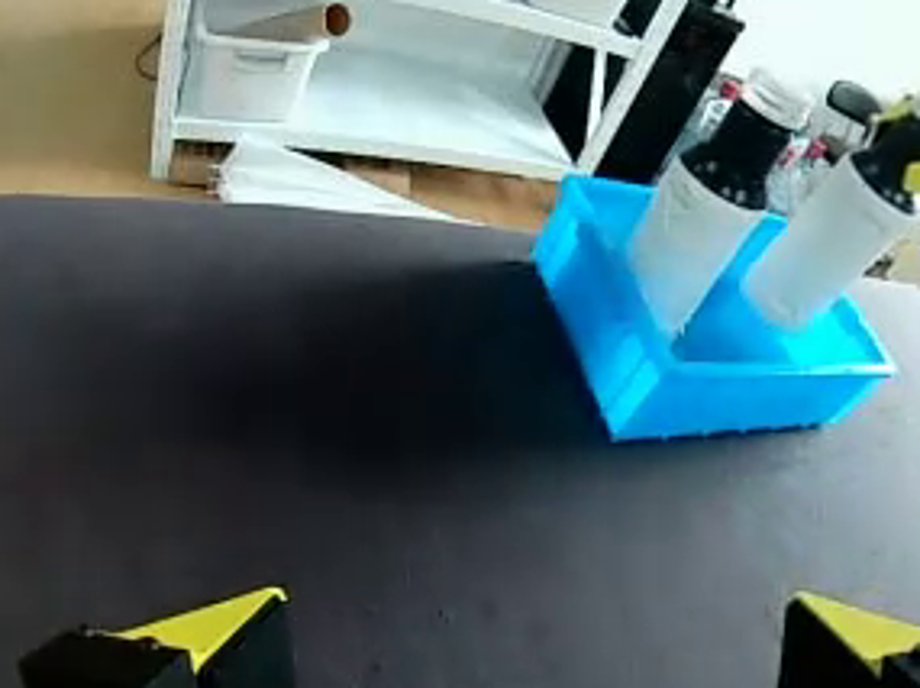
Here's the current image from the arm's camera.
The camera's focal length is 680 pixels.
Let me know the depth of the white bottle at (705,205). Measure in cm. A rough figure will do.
About 37 cm.
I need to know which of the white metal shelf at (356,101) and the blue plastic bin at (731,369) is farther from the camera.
The white metal shelf.
